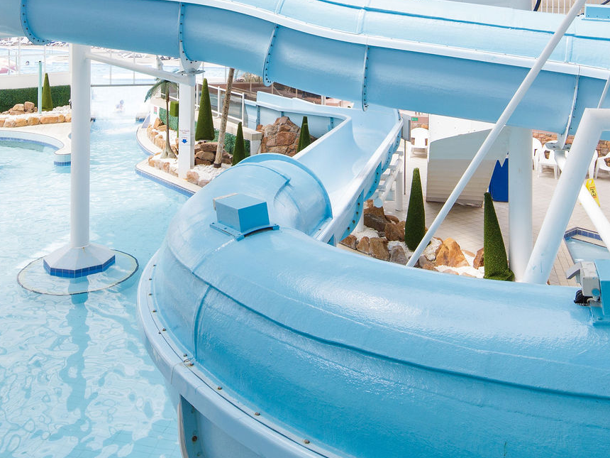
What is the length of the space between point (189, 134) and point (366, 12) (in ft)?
35.5

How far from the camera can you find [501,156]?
12624mm

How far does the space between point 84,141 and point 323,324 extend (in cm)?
864

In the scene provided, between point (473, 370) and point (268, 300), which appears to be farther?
point (268, 300)

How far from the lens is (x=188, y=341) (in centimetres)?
338

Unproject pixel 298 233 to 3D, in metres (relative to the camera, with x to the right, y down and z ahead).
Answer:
(-0.03, 0.01, 3.69)

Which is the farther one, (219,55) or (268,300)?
(219,55)

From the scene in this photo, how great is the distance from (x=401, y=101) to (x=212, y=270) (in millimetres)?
3259

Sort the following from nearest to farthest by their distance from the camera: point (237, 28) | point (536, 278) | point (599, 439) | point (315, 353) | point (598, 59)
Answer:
1. point (599, 439)
2. point (315, 353)
3. point (536, 278)
4. point (598, 59)
5. point (237, 28)

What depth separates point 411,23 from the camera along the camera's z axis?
5987mm

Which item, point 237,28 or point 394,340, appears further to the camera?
point 237,28

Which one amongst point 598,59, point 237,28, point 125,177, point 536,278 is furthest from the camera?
point 125,177

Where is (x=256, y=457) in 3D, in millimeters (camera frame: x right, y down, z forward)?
(-185, 853, 3056)

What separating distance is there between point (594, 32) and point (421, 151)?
40.5 feet

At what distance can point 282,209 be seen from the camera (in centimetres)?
448

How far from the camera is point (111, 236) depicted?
1320cm

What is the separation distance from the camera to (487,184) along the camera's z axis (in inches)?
470

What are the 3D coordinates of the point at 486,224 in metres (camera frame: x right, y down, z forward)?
(2.34, -0.08, 10.24)

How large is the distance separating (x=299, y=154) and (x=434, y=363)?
225 inches

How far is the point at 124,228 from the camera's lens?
13666 millimetres

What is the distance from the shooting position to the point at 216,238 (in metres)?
3.65

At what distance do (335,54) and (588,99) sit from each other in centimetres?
198

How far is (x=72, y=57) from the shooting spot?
1026 cm
